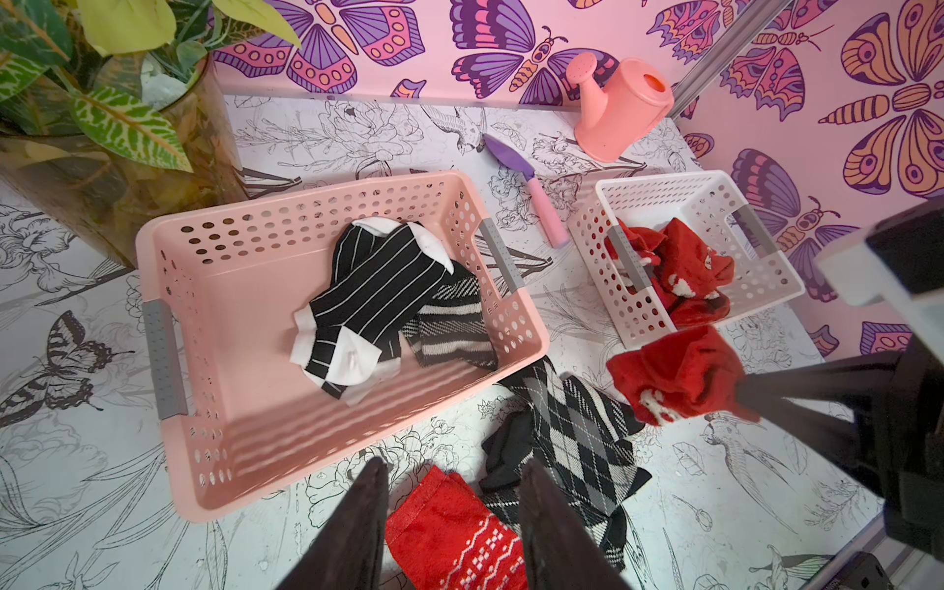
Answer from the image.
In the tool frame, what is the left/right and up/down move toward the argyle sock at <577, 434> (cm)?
It's 12.7 centimetres right and 19.4 centimetres down.
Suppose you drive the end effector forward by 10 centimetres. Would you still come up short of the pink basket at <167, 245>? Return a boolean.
True
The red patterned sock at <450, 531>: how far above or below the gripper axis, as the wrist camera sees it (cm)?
Target offset 20.2 centimetres down.
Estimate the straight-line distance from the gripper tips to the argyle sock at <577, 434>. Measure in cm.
29.4 centimetres, roughly.
